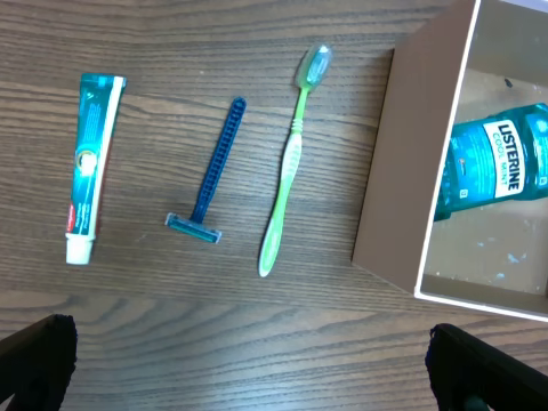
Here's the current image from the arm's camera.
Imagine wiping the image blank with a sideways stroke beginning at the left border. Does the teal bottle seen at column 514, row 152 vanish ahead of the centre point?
No
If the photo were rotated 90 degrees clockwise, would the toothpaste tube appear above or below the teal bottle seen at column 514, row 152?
Above
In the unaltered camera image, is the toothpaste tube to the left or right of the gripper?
Left
